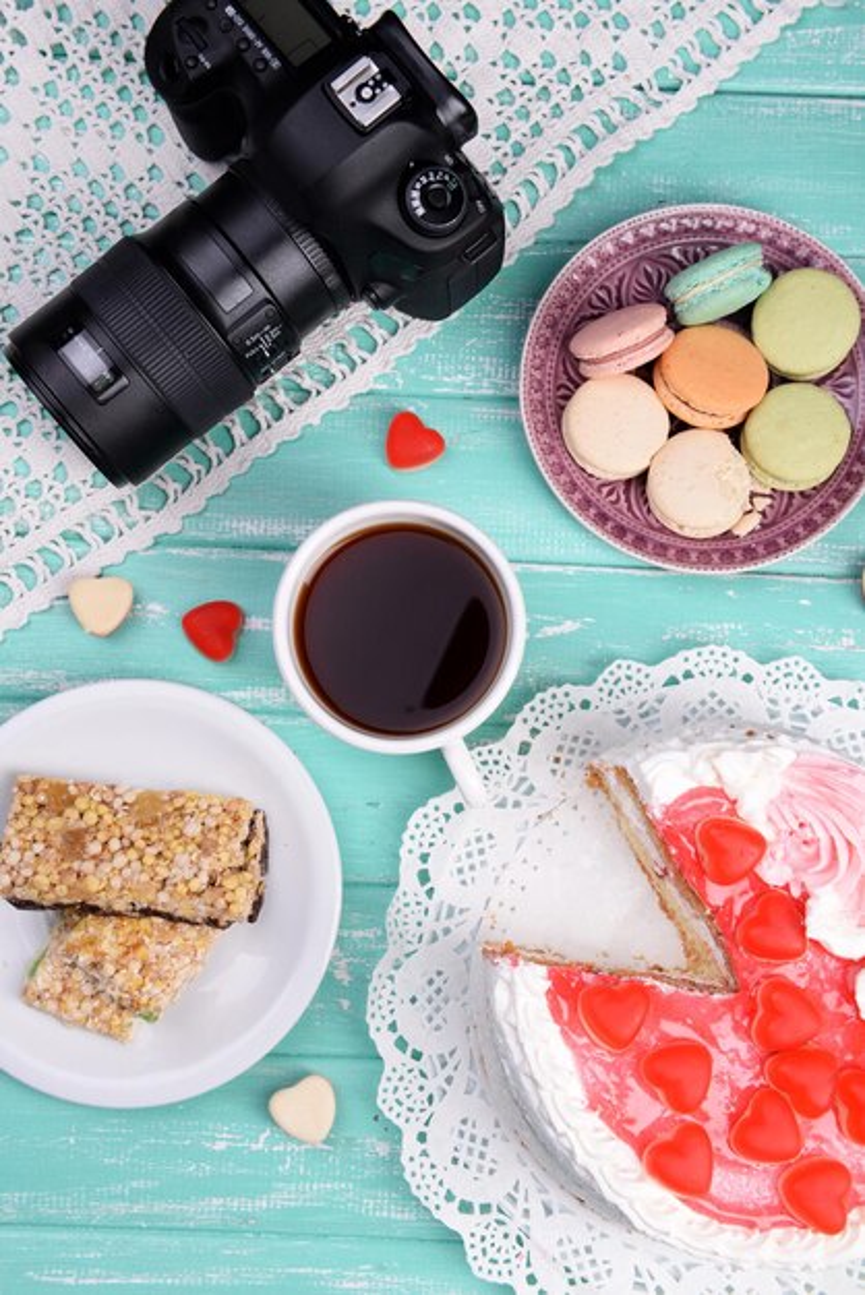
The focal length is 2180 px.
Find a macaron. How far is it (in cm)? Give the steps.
Pixel: (710, 377)
Endpoints: (654, 375), (768, 377)
Span in pixels = sqrt((768 - 654)^2 + (377 - 375)^2) = 114 px
Physical span ≈ 4.4 cm
Distance from the camera = focal length * physical span / span in pixels = 2180 * 4.4 / 114 = 84.1 cm
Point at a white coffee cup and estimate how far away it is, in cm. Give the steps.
Pixel: (464, 720)
Endpoints: (340, 514), (485, 799)
Span in pixels = sqrt((485 - 340)^2 + (799 - 514)^2) = 320 px
Physical span ≈ 12.1 cm
Distance from the camera = focal length * physical span / span in pixels = 2180 * 12.1 / 320 = 82.4 cm
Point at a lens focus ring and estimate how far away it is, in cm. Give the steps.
Pixel: (164, 334)
Endpoints: (102, 257), (228, 412)
Span in pixels = sqrt((228 - 102)^2 + (412 - 257)^2) = 200 px
Physical span ≈ 7.4 cm
Distance from the camera = focal length * physical span / span in pixels = 2180 * 7.4 / 200 = 80.7 cm
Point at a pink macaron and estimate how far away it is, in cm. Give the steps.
Pixel: (621, 340)
Endpoints: (578, 358), (665, 321)
Span in pixels = sqrt((665 - 578)^2 + (358 - 321)^2) = 95 px
Physical span ≈ 3.7 cm
Distance from the camera = focal length * physical span / span in pixels = 2180 * 3.7 / 95 = 84.9 cm
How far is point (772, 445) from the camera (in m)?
0.848
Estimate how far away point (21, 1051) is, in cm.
85.6
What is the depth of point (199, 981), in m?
0.869
